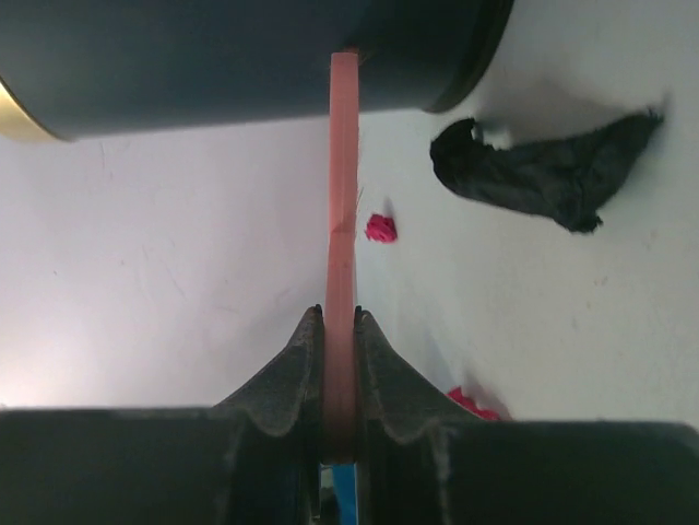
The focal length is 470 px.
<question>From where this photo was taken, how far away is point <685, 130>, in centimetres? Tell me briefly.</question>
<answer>The estimated depth of point <685, 130> from the camera is 14.8 cm.</answer>
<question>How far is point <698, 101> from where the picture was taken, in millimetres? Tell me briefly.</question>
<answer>The range from the camera to point <698, 101> is 142 mm.</answer>
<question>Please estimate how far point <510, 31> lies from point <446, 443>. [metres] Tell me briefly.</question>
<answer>As the crow flies, point <510, 31> to point <446, 443> is 0.247 m.</answer>
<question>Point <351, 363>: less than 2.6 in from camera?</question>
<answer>no</answer>
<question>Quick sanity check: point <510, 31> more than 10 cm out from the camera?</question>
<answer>yes</answer>
